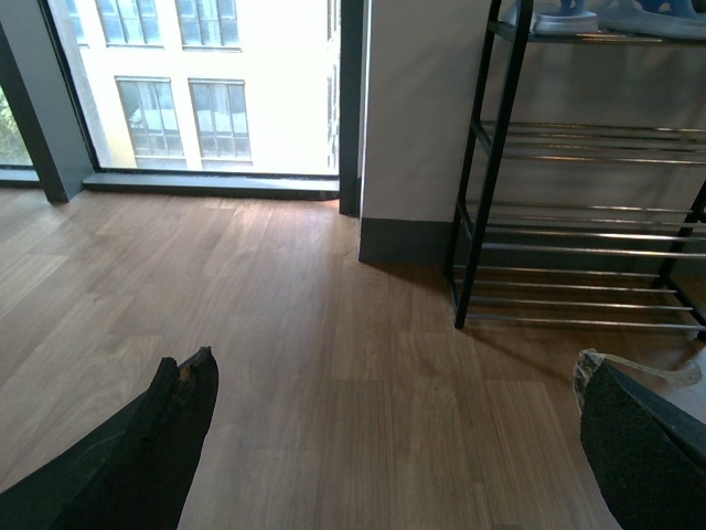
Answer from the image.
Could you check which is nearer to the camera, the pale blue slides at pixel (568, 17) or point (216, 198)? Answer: The pale blue slides at pixel (568, 17)
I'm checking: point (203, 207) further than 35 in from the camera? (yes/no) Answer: Yes
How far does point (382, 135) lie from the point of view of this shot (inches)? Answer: Around 35.1 in
